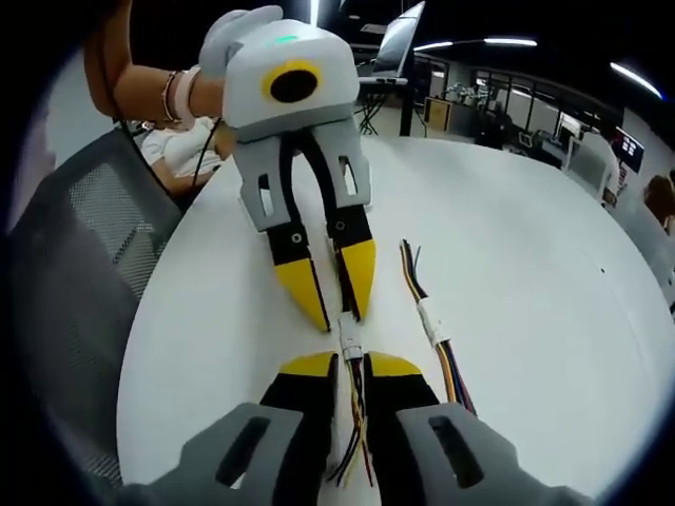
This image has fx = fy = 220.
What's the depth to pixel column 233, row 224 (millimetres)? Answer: 224 millimetres.
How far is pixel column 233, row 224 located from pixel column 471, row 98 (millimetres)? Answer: 4926 millimetres.
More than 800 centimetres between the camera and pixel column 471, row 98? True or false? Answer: False.
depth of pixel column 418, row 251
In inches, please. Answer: 7.6 inches.
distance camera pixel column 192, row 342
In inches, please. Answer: 4.9 inches.
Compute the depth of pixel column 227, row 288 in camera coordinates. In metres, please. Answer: 0.162 metres.
